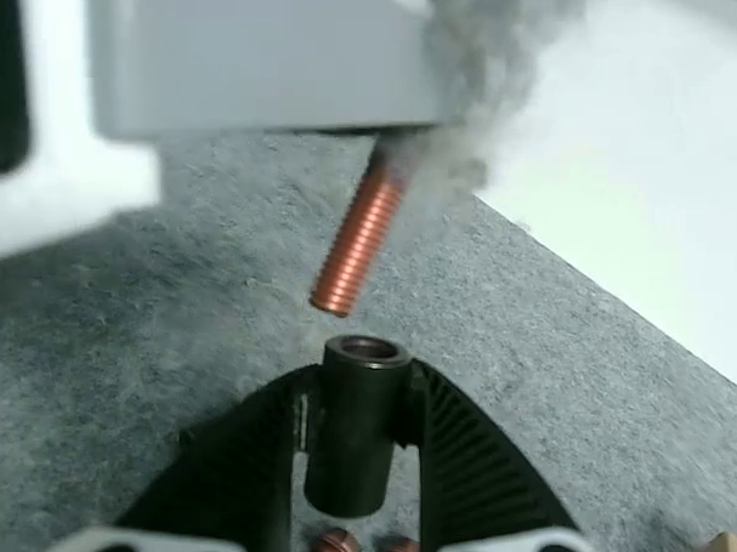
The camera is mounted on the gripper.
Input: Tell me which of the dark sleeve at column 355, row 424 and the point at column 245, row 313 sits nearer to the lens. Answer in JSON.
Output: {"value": "dark sleeve at column 355, row 424"}
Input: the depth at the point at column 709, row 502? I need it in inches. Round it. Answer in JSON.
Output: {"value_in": 12}
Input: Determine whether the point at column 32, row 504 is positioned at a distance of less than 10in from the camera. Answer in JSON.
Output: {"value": true}
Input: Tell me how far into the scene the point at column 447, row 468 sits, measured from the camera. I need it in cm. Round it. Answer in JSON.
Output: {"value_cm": 9}
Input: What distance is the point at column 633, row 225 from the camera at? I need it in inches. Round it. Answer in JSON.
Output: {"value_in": 16}
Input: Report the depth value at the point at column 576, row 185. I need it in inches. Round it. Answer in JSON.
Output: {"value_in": 17}
